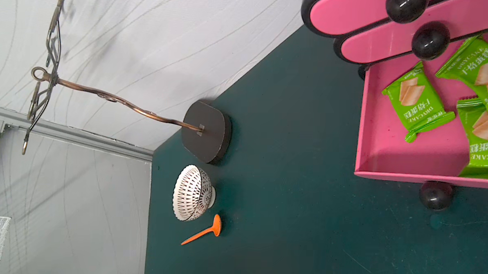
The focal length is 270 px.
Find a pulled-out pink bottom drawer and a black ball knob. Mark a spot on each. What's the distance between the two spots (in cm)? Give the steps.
Pulled-out pink bottom drawer: pixel (431, 158), depth ≈ 31.2 cm
Black ball knob: pixel (431, 37), depth ≈ 24.8 cm
Offset across the image ≈ 10.8 cm
Depth offset = 31.2 − 24.8 = 6.4 cm
Straight-line distance = √(offset across the image² + depth offset²) = √(10.8² + 6.4²) = 12.6 cm
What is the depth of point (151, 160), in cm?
91.1
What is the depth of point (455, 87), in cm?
31.1
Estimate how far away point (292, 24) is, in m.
0.55
